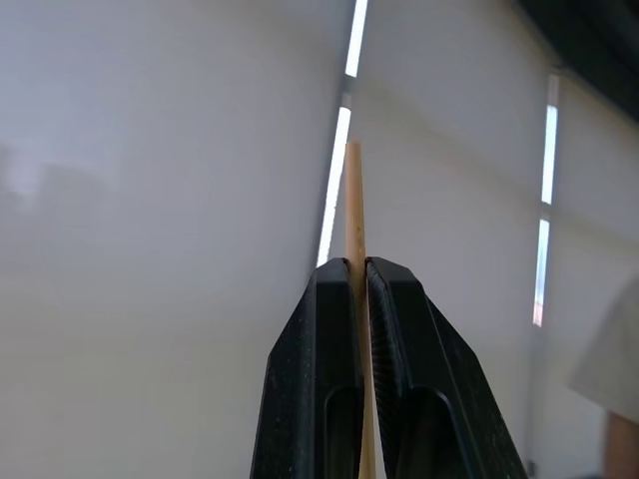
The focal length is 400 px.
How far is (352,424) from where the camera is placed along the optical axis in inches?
2.44

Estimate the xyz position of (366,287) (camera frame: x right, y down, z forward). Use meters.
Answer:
(0.011, 0.011, 0.093)

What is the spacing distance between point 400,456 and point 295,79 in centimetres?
85.7

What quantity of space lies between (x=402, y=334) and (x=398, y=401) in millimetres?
11

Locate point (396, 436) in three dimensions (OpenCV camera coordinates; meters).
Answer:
(0.013, 0.032, 0.064)

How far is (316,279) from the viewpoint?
82 millimetres

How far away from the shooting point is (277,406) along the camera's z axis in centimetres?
6.1

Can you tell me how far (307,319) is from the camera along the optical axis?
72 millimetres

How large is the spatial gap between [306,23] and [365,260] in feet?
2.88

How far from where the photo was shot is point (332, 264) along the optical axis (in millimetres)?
94

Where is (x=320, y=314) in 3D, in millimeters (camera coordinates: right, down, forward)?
(0, 13, 71)

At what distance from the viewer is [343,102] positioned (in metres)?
0.88

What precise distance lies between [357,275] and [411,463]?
42mm

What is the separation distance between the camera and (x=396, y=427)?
6.4cm

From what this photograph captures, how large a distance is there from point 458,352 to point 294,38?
88.6cm

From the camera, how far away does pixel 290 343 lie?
6.9 cm

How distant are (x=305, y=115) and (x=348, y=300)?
2.683 ft

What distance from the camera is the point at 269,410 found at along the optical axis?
6.1 centimetres
